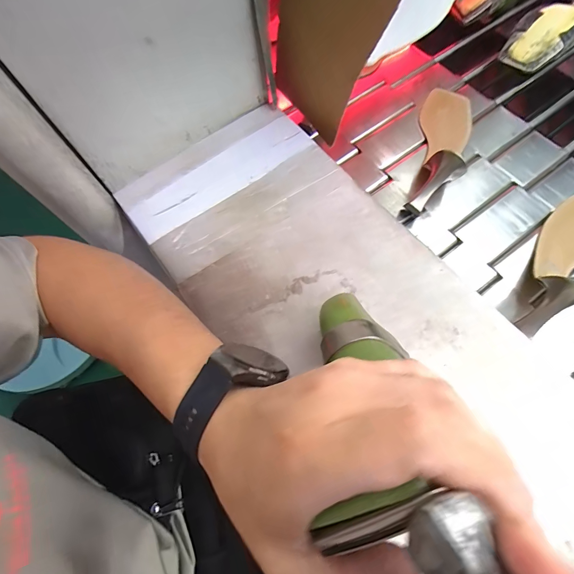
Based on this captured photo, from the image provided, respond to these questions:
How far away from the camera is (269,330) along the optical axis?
347 millimetres

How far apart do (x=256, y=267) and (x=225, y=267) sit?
0.035 metres

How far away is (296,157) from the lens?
1.384 ft

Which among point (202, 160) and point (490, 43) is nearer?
point (202, 160)

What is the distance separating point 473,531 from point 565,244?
45.4 cm

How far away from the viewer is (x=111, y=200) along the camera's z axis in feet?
1.341

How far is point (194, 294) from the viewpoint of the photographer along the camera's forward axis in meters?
0.360

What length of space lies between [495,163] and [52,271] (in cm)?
54.6

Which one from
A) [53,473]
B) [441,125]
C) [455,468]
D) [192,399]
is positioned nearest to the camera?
[455,468]

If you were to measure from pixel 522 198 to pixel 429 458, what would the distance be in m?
0.472

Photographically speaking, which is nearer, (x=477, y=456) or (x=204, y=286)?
(x=477, y=456)

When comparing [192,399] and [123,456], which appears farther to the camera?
[123,456]

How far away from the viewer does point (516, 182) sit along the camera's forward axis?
45.9 centimetres

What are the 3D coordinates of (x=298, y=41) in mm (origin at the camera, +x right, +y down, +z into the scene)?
(14, -277, 376)

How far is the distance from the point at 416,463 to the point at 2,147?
40.1 centimetres

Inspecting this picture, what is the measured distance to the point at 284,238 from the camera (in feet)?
1.256

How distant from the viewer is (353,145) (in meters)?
0.496

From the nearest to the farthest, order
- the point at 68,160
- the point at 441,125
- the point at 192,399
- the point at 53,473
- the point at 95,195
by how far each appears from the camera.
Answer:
1. the point at 192,399
2. the point at 53,473
3. the point at 68,160
4. the point at 95,195
5. the point at 441,125

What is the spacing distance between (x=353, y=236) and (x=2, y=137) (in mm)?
339

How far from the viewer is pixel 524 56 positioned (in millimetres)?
504

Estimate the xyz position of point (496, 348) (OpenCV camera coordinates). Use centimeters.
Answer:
(20.6, 6.1, 32.8)

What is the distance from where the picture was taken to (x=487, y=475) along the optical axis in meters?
0.106

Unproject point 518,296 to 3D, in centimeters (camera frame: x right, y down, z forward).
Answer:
(28.5, 1.2, 40.8)
